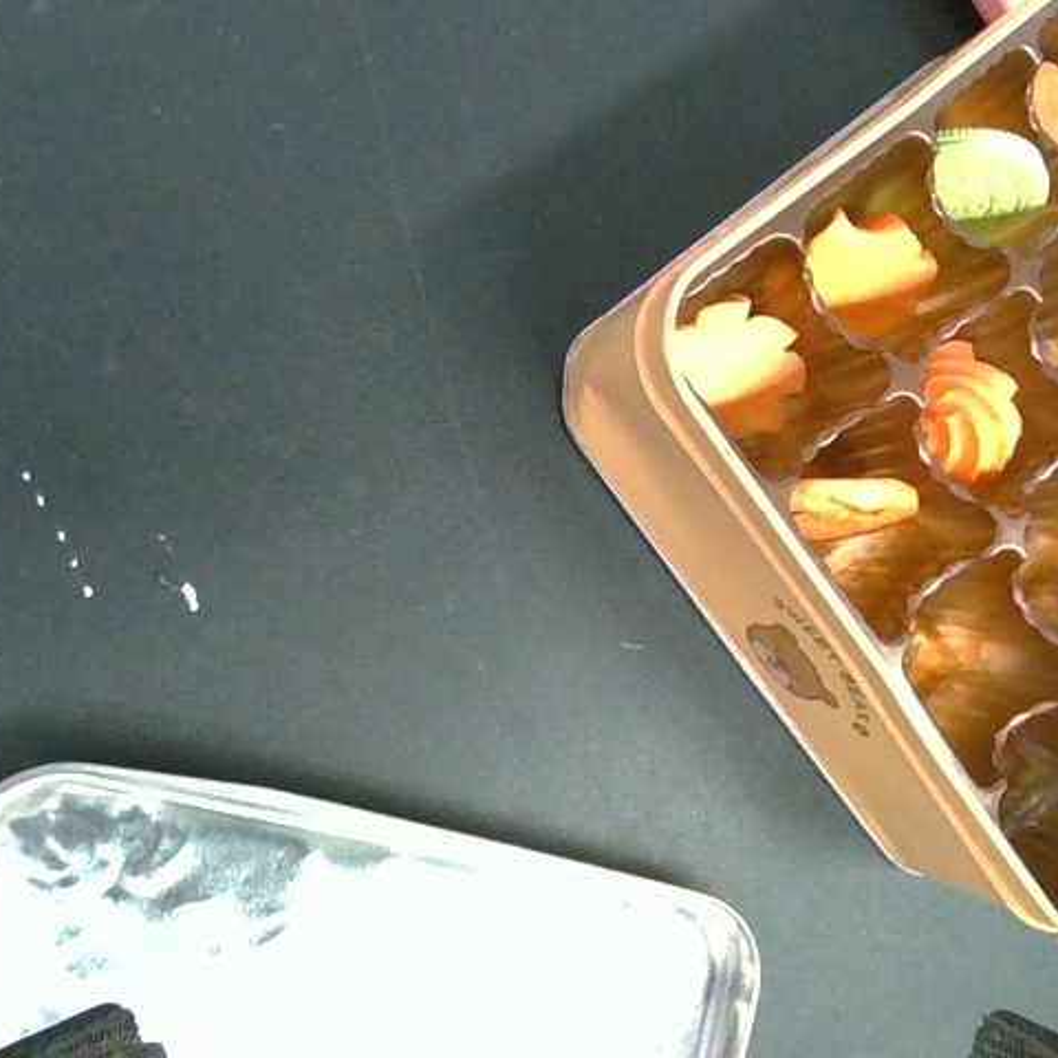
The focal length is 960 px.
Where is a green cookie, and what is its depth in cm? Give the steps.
Pixel: (986, 166)
Edges: (991, 128), (991, 217)
Size in the image = 217 - 128 = 89 px
Physical size ~ 2.0 cm
Distance = focal length * physical size / size in the image = 960 * 2.0 / 89 = 21.6 cm
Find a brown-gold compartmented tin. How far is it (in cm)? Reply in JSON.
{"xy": [1032, 660], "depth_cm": 22.9}
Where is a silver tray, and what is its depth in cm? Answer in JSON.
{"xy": [292, 924], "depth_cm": 20.6}
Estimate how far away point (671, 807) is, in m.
0.24
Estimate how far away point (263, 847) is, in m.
0.20
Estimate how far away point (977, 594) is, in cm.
22.7
